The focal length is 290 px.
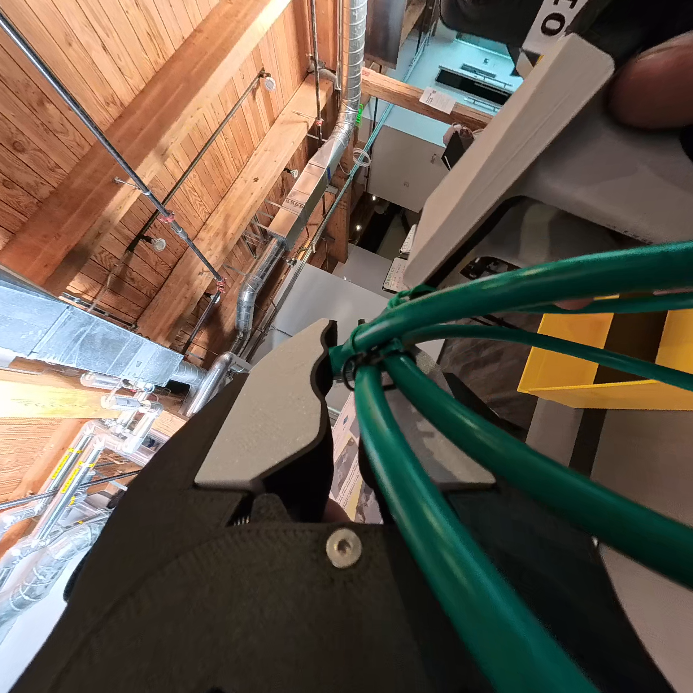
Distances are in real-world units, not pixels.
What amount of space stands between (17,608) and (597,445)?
3.782 m

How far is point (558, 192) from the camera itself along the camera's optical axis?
7.2 cm

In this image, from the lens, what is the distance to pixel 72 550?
2.325 meters

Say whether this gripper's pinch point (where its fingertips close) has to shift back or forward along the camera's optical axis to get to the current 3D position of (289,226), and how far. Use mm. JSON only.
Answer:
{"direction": "forward", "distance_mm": 3434}

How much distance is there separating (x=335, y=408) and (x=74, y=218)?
3663 millimetres

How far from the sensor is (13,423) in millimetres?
2321

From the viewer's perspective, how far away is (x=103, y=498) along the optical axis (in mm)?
3571

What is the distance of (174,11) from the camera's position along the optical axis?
6.968 feet

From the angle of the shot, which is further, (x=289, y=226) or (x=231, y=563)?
(x=289, y=226)

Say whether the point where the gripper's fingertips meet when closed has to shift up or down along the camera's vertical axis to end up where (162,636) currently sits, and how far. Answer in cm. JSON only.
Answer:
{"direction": "down", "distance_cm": 5.1}

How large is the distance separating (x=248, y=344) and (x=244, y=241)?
5.072ft

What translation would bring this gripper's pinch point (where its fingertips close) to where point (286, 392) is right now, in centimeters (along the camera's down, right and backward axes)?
(2.4, -1.8, 5.7)

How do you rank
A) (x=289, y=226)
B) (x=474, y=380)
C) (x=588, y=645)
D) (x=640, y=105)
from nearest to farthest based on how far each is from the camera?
(x=588, y=645) < (x=640, y=105) < (x=474, y=380) < (x=289, y=226)

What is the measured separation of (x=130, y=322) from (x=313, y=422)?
360.8cm

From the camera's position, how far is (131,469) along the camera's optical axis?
132.95 inches

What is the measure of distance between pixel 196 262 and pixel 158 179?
82.6 cm

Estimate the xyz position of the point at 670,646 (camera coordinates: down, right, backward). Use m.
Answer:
(0.299, 0.322, -0.289)

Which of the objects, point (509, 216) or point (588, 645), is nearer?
point (588, 645)

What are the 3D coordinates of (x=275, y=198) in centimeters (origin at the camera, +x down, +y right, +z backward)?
(-227.5, -108.3, -446.4)

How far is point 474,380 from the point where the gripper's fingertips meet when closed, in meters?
3.291

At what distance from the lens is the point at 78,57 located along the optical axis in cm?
175.4

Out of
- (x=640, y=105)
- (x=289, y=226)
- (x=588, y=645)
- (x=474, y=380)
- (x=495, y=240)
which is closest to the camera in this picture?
(x=588, y=645)

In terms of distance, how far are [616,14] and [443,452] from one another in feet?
0.346

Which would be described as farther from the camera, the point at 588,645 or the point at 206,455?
the point at 206,455

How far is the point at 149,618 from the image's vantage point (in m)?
0.041

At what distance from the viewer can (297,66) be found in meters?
3.648

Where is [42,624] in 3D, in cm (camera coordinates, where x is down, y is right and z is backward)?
(221.4, -242.4, -231.8)
